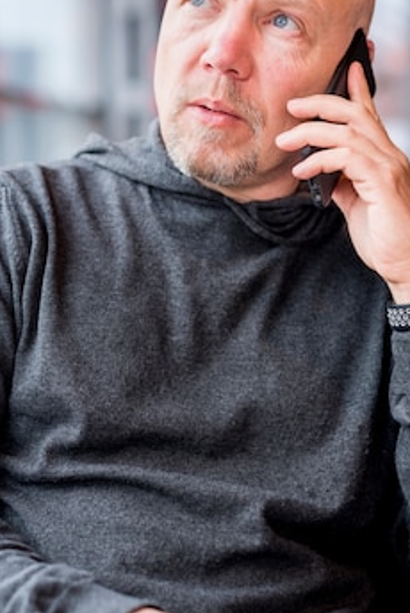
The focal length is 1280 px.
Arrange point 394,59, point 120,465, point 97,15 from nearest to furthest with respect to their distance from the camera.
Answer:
point 120,465 → point 97,15 → point 394,59

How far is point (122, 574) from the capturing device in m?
1.38

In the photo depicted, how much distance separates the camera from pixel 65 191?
5.18 feet

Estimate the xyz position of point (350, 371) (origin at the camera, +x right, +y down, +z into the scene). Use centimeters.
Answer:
(18, 8, 157)

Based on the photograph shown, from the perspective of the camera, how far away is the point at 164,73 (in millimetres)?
1608

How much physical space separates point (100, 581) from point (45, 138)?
4684 millimetres

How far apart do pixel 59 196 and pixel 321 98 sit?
0.34 metres

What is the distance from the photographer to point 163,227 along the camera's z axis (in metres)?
1.59

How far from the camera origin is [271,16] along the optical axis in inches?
62.4

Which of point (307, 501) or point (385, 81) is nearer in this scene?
point (307, 501)

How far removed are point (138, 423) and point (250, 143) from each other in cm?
38

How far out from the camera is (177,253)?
1564 millimetres

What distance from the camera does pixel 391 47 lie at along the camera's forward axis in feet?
28.5

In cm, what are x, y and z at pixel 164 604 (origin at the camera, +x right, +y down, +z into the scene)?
(-4, 32, 138)

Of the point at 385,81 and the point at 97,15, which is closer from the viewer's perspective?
the point at 97,15

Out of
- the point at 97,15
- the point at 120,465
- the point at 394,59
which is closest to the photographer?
the point at 120,465

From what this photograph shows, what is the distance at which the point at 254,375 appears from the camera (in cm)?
151

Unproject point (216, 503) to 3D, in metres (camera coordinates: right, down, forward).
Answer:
(0.01, 0.22, 1.43)

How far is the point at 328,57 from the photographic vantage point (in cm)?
161

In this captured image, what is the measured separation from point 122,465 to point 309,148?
0.45 meters

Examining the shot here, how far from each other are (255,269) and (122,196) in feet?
0.63

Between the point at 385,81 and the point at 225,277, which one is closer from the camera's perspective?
the point at 225,277

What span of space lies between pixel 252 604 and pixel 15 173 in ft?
1.94
